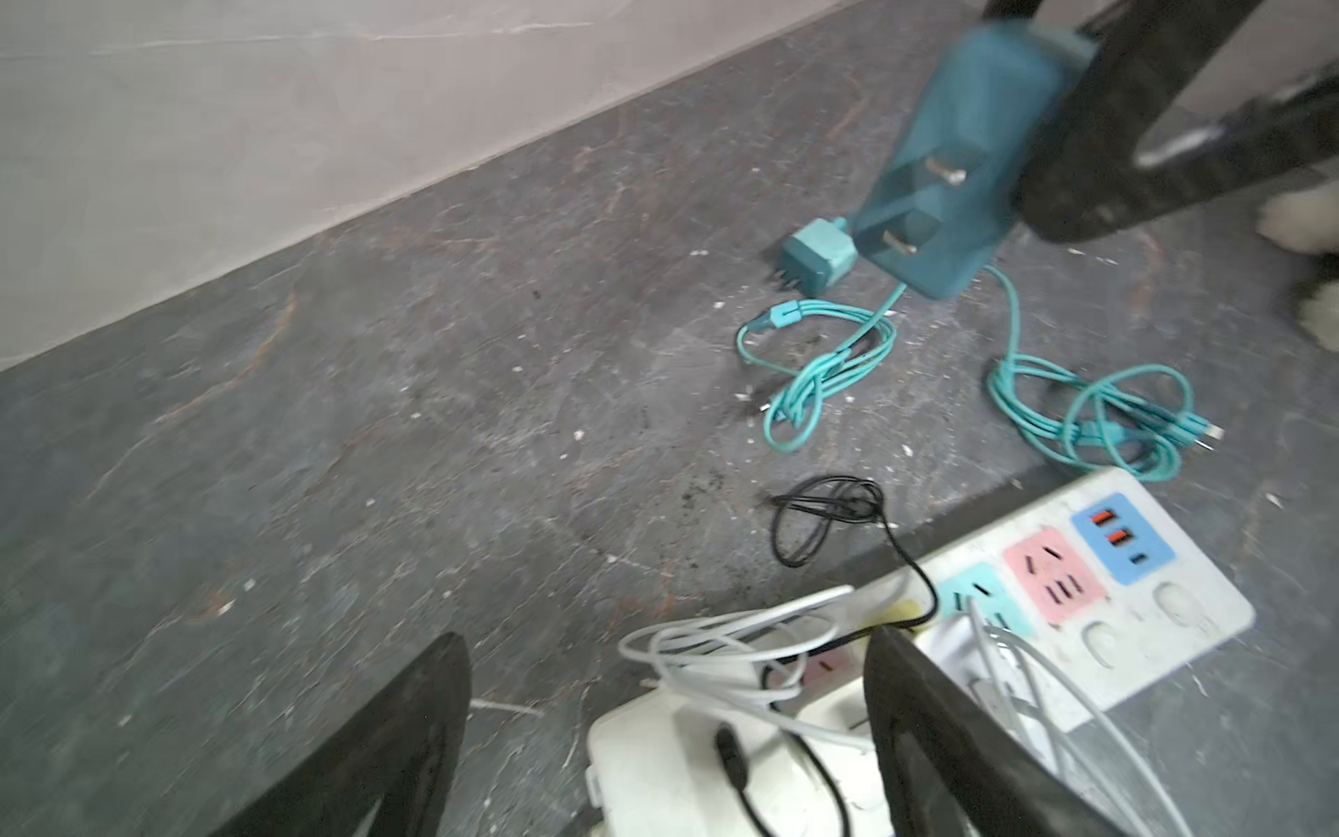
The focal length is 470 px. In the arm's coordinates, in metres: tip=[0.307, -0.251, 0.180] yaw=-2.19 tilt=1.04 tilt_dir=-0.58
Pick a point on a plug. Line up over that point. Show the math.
Plug: pixel (820, 257)
Spot straight below the gripper: (681, 687)
Offset right in the picture ≈ 0.103 m
Offset up in the picture ≈ 0.249 m
Picture right, in the arm's axes = (cos(yaw), sin(yaw)) = (cos(-2.19), sin(-2.19)) = (-0.580, -0.814)
Picture up, in the arm's axes = (-sin(yaw), cos(yaw)) = (0.814, -0.580)
Move = offset right × picture right + offset up × picture up = 0.103 × (-0.580, -0.814) + 0.249 × (0.814, -0.580) = (0.143, -0.228) m
Target = tip + move = (0.307, -0.251) + (0.143, -0.228) = (0.450, -0.479) m
Distance to move = √(0.143² + (-0.228)²) = 0.269 m
Lined up to begin with (within 0.02 m)? 0.269 ≥ 0.02, so no
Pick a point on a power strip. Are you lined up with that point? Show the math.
Power strip: pixel (1123, 614)
Spot straight below the gripper: (681, 687)
Offset right in the picture ≈ 0.202 m
Offset up in the picture ≈ 0.027 m
Picture right, in the arm's axes = (cos(yaw), sin(yaw)) = (cos(-2.19), sin(-2.19)) = (-0.580, -0.814)
Picture up, in the arm's axes = (-sin(yaw), cos(yaw)) = (0.814, -0.580)
Move = offset right × picture right + offset up × picture up = 0.202 × (-0.580, -0.814) + 0.027 × (0.814, -0.580) = (-0.095, -0.180) m
Target = tip + move = (0.307, -0.251) + (-0.095, -0.180) = (0.212, -0.431) m
Distance to move = √((-0.095)² + (-0.180)²) = 0.204 m
Lined up (within 0.02 m)? 0.204 ≥ 0.02, so no
